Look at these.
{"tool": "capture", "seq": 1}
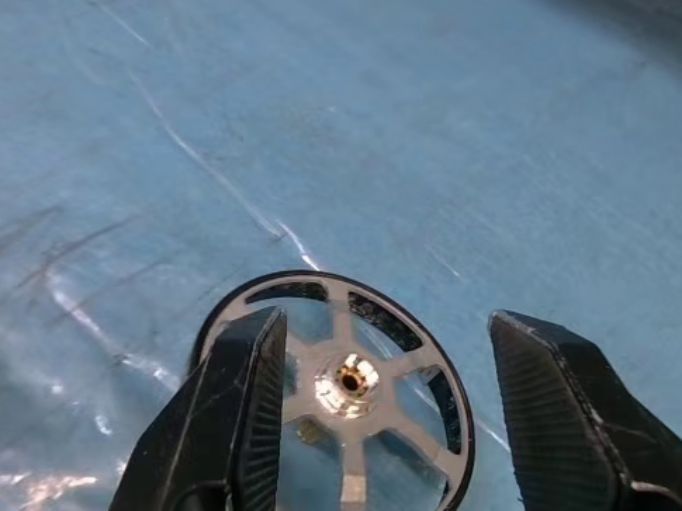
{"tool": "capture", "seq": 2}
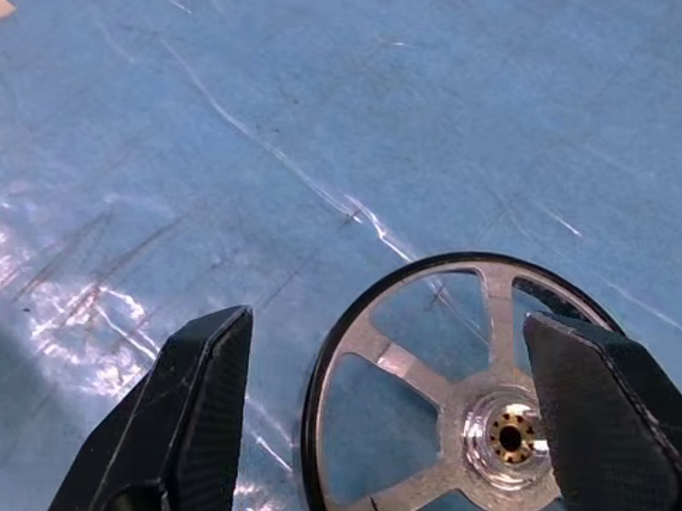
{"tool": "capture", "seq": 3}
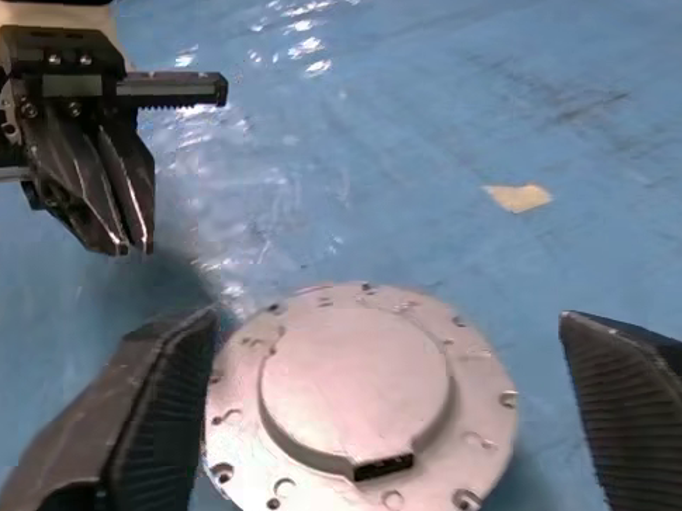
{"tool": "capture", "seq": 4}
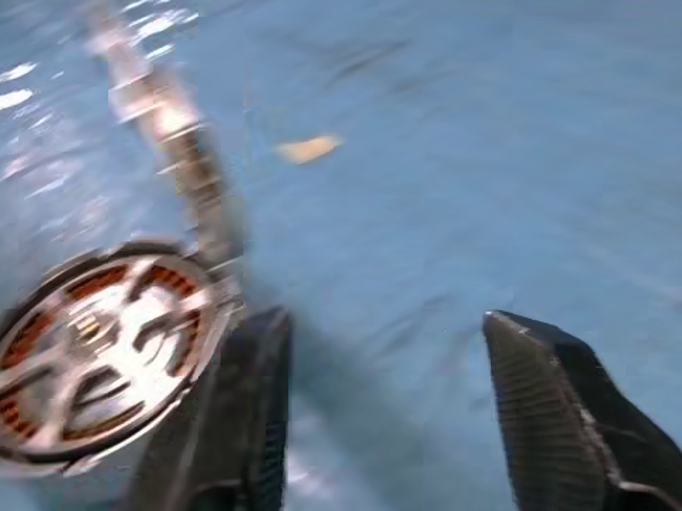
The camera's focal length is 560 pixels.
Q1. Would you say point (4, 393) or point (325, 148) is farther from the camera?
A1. point (325, 148)

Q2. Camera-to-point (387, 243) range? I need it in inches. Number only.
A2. 9.2

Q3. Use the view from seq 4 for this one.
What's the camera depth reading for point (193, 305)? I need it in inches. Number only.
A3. 7.3

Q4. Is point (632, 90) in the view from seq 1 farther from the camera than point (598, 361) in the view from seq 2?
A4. Yep

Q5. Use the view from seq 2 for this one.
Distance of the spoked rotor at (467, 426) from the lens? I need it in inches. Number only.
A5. 5.4

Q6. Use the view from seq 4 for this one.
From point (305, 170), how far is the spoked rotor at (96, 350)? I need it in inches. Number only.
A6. 5.4

